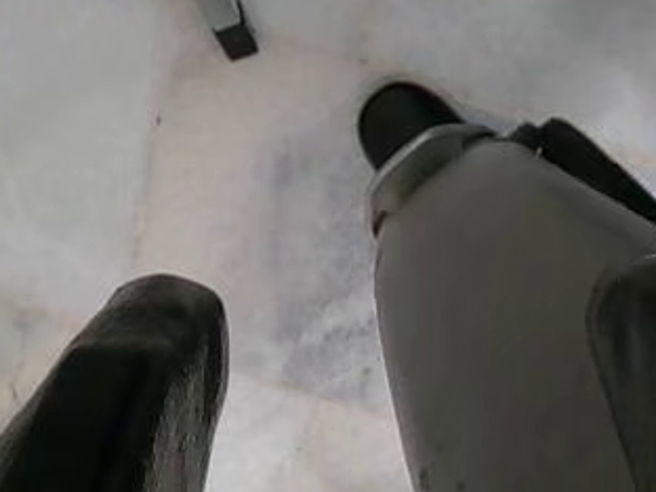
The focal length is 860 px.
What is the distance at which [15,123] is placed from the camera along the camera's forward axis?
0.62m

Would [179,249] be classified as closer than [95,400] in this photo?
No

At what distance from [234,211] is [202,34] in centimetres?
12.5

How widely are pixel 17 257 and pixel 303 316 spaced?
0.22 meters

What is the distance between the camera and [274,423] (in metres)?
0.66

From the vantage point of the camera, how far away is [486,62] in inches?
23.27

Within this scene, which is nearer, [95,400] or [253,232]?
[95,400]

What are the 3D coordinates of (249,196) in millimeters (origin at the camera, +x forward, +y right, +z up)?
(622, -56, 35)

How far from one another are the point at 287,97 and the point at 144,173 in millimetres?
117

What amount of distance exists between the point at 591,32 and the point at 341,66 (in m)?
0.17

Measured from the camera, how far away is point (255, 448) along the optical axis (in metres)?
0.67

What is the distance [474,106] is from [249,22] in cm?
16.6

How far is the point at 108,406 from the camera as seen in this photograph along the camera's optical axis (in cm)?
6.9

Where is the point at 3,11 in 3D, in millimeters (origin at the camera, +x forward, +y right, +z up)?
(603, -224, 162)

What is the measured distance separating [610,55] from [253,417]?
37.2 cm

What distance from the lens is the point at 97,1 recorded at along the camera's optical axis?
59.7 centimetres

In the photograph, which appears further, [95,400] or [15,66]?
[15,66]

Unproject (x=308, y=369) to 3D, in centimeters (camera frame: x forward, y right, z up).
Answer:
(64.9, -1.4, -9.4)

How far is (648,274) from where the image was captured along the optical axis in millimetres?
94

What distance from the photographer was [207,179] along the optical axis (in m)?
0.62

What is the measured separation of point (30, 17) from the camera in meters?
0.60
